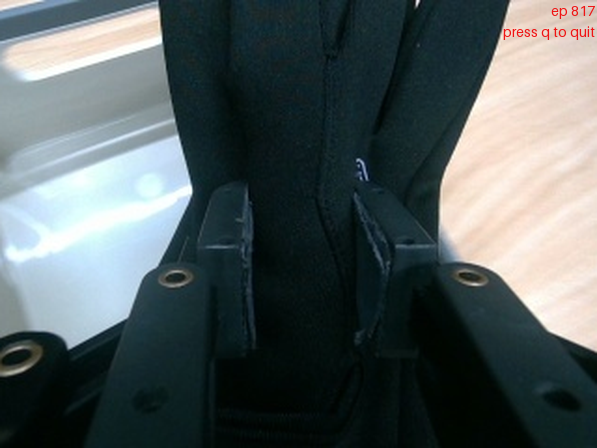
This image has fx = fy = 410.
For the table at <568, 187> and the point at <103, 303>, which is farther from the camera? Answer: The table at <568, 187> is further away.
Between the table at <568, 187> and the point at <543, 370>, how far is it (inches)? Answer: They're about 12.1 inches apart.
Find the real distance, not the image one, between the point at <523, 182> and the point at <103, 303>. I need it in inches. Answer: Straight line: 11.5 inches.
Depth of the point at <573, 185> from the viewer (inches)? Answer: Around 12.3 inches.
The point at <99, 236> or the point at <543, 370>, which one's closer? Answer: The point at <543, 370> is the nearer one.
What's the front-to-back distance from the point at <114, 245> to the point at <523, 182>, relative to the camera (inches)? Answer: About 3.0 inches further away.
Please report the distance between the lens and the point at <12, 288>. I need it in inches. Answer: Estimated at 8.2 inches.
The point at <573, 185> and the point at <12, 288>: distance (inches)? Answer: Looks like 14.9 inches.
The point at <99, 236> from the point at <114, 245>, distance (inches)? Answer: It comes to 0.4 inches.
